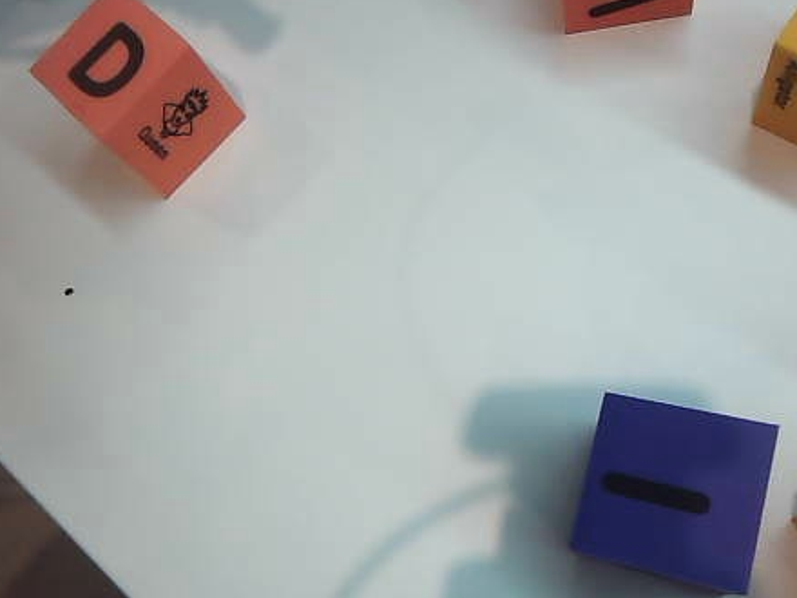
The image puts the blue block at (678, 477) at a depth of 10 inches.
Side to side, the width of the blue block at (678, 477) is about 2 inches.
A gripper closing on the red-orange block at (125, 75) needs an opening of about 2 inches.
